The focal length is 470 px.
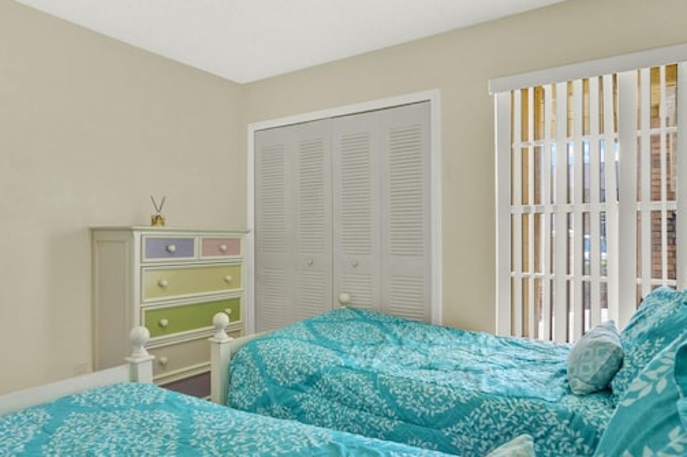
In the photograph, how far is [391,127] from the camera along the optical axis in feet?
10.8

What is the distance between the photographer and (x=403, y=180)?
127 inches

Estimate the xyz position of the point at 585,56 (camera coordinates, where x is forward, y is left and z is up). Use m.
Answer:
(2.63, -1.33, 0.95)

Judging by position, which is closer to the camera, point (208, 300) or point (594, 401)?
point (594, 401)

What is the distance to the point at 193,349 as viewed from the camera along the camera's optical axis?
305cm

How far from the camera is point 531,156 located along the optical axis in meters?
2.81

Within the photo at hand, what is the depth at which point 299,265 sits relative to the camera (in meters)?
3.68

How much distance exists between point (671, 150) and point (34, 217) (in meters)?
3.43

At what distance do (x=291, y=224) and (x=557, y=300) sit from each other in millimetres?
1982

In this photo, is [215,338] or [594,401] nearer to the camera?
[594,401]

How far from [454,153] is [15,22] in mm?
2641

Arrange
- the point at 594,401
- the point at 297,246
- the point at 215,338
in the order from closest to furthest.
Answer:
1. the point at 594,401
2. the point at 215,338
3. the point at 297,246

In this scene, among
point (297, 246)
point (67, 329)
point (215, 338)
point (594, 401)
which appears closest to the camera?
point (594, 401)

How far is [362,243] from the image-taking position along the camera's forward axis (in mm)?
3382

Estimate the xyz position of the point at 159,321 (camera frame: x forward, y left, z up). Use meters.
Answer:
(2.83, 1.12, -0.56)

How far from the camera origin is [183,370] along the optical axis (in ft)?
9.73

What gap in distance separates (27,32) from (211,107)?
4.34ft

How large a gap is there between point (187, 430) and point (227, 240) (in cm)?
213

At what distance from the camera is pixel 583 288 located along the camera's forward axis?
2.63 meters

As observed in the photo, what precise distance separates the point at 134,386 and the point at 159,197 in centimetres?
190

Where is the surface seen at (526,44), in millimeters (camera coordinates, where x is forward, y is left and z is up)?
(2811, -1075, 1083)

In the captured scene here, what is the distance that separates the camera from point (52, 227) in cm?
272
